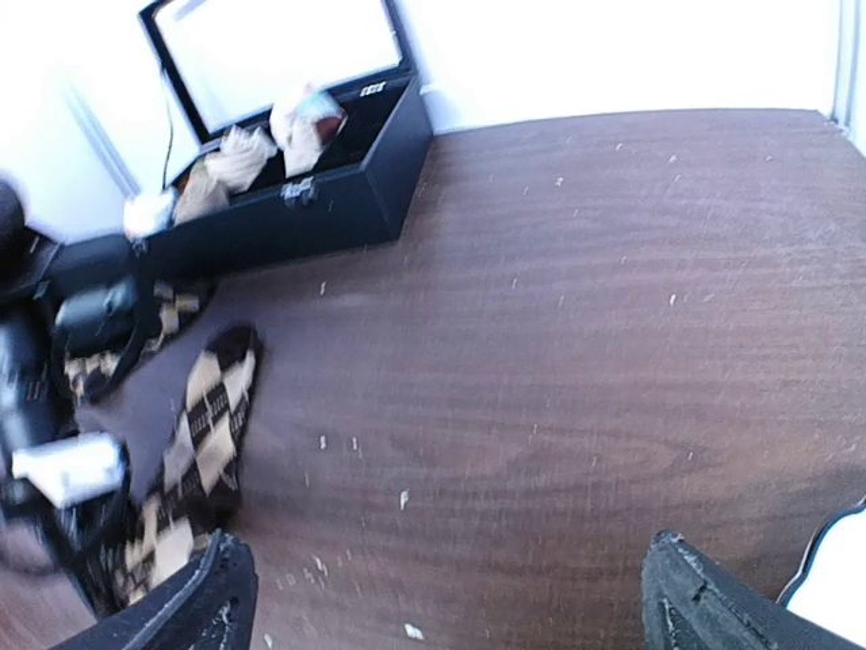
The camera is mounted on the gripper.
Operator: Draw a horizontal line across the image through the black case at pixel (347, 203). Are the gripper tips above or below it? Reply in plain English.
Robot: In the image, the gripper tips are below the black case at pixel (347, 203).
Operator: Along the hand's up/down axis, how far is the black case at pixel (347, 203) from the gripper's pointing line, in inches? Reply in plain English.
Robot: Should be 1.2in up.
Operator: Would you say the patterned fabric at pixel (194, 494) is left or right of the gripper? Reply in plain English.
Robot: I'm going with left.
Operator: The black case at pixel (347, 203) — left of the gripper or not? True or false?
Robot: True
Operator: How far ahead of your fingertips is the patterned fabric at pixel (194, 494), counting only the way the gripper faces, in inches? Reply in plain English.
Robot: 4.8in forward.
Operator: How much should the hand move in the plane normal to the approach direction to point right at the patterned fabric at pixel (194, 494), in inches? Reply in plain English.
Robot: Move 6.3in left and 4.5in down.
